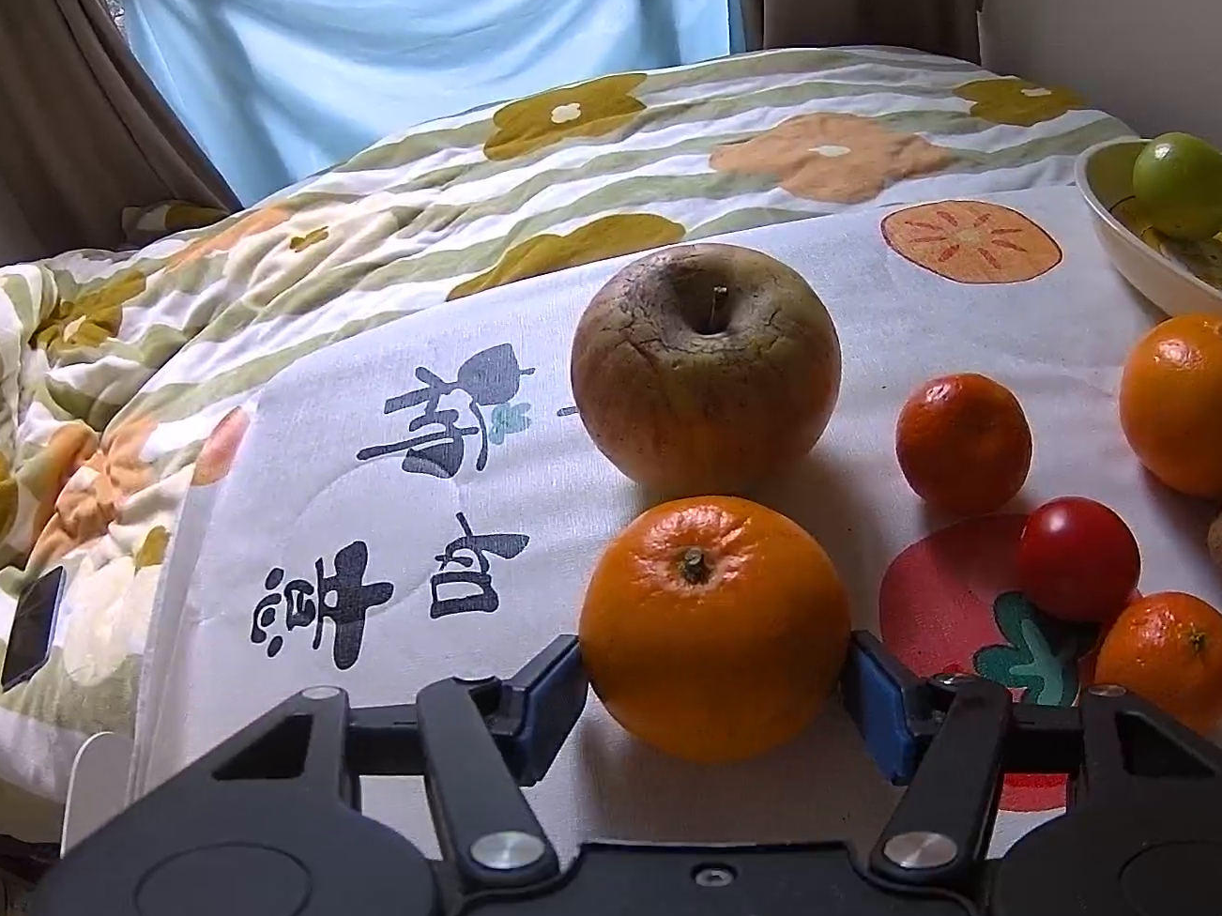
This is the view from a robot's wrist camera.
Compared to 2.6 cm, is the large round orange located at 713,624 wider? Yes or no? yes
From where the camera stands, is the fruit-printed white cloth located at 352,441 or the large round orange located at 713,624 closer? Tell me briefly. The large round orange, by the look of it.
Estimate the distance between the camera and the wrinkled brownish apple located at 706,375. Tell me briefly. Close to 16.2 cm.
